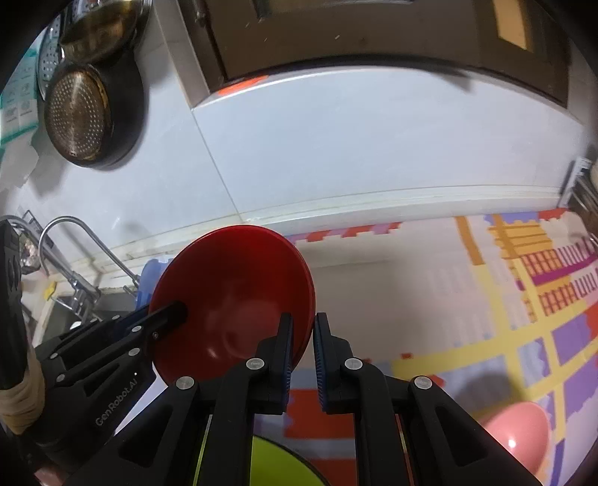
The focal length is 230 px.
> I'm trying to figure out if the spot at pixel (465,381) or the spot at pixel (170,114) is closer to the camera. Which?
The spot at pixel (465,381) sits closer.
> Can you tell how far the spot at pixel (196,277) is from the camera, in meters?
About 0.148 m from the camera.
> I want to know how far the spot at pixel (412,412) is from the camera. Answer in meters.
About 0.054 m.
